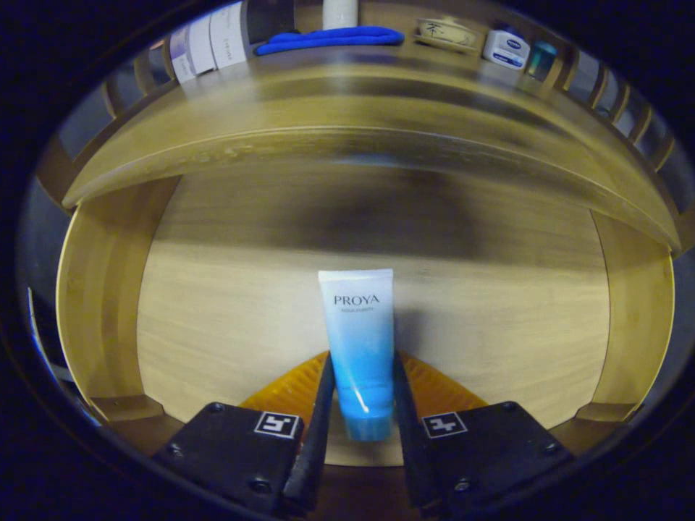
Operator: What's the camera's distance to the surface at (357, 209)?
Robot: 0.177 meters
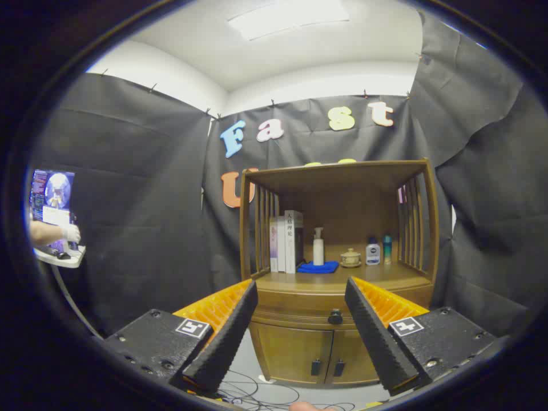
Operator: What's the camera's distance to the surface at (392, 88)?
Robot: 1.239 meters
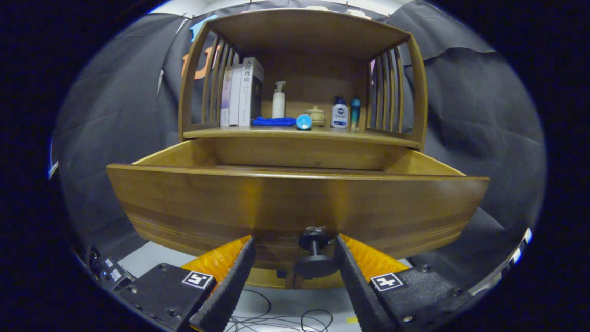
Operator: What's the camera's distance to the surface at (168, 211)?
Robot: 0.134 meters
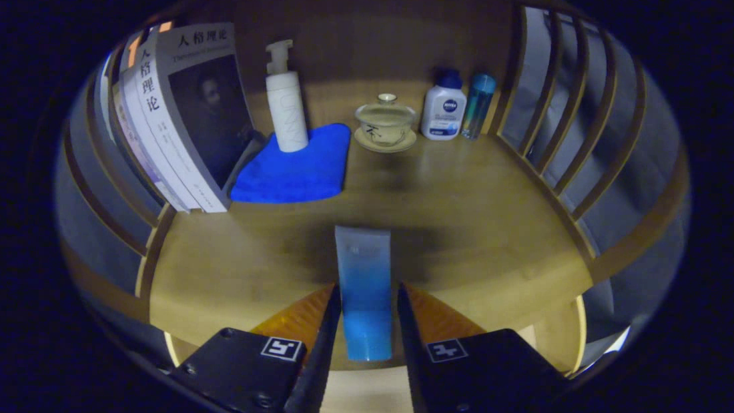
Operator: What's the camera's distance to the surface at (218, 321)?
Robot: 0.127 meters
